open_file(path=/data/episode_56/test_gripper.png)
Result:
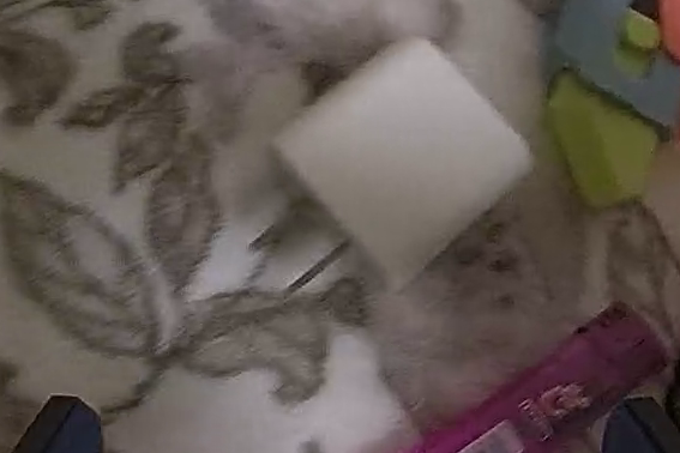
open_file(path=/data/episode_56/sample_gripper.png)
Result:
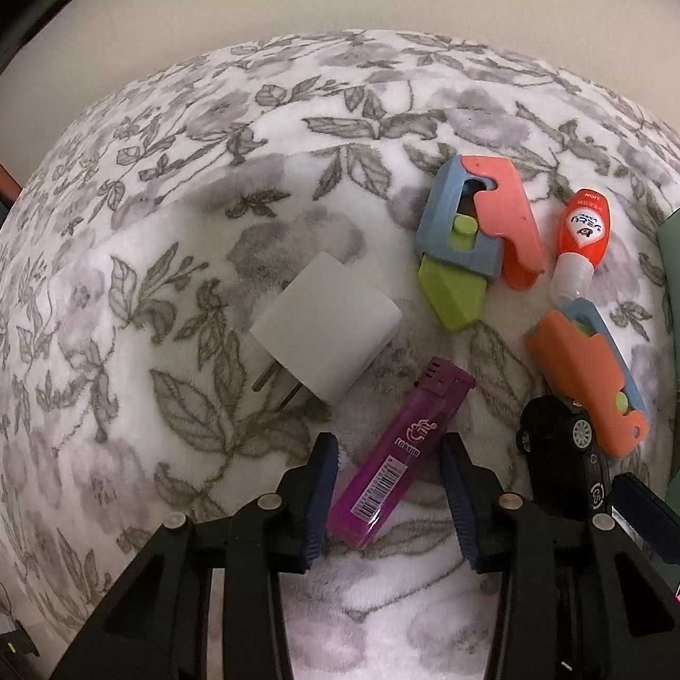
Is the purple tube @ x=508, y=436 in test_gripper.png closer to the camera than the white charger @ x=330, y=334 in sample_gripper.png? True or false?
False
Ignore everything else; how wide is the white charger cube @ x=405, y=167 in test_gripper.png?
4.2 centimetres
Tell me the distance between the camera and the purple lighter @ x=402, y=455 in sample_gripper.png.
11.5 centimetres
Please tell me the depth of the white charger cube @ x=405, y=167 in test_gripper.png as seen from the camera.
15.1 centimetres
